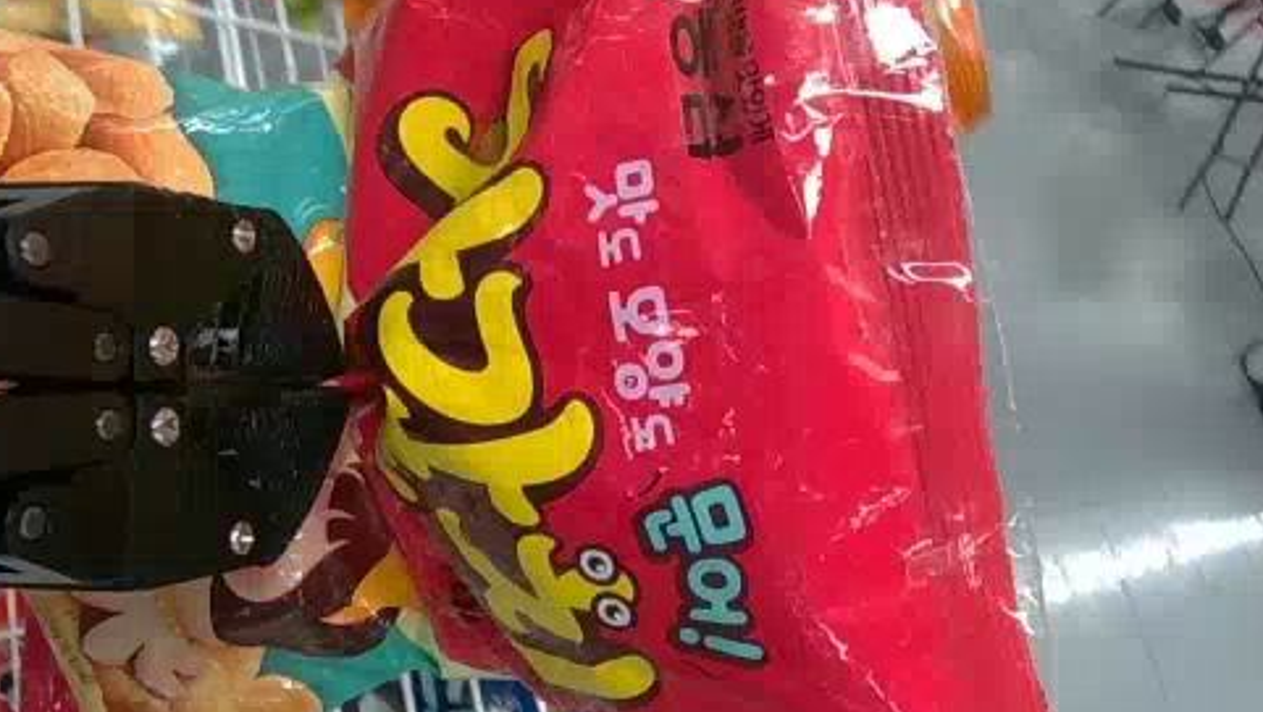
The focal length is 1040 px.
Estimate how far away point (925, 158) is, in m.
0.148
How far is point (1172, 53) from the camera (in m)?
4.153
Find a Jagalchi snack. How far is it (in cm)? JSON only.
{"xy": [665, 266], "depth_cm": 14.5}
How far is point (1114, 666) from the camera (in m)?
2.637
